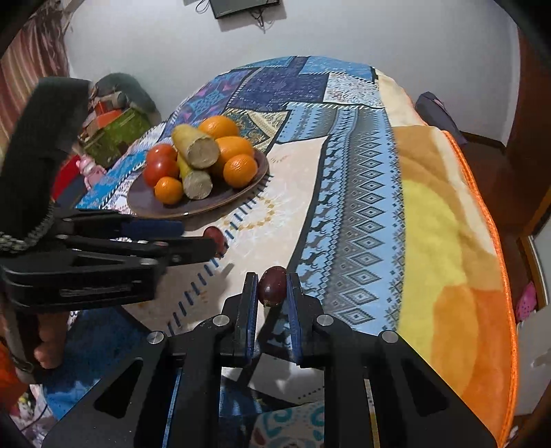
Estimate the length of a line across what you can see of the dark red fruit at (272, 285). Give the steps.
Actual size ~ 2.4 cm
Opposite edges: (272, 266), (272, 307)
Apparent size = 307 - 266 = 41 px
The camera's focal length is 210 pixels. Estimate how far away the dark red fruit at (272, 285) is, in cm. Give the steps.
Distance = focal length * actual size / apparent size = 210 * 2.4 / 41 = 12.3 cm
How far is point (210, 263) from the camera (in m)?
0.180
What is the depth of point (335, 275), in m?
0.148
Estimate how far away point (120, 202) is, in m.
0.284
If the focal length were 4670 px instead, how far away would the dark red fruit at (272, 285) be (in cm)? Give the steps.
Distance = focal length * actual size / apparent size = 4670 * 2.4 / 41 = 273.4 cm
